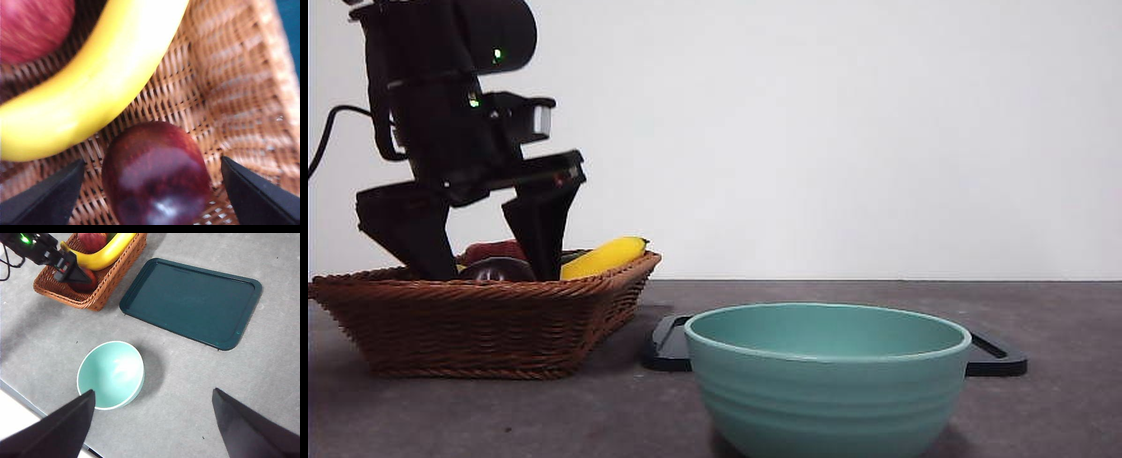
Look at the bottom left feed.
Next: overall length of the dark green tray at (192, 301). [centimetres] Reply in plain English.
Judging from the image, the dark green tray at (192, 301) is about 27.0 cm long.
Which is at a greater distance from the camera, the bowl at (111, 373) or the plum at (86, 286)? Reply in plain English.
From the camera's viewpoint, the farther of the bowl at (111, 373) and the plum at (86, 286) is the plum.
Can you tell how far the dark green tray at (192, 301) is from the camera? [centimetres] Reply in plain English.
The dark green tray at (192, 301) appears at a camera distance of 43.8 cm.
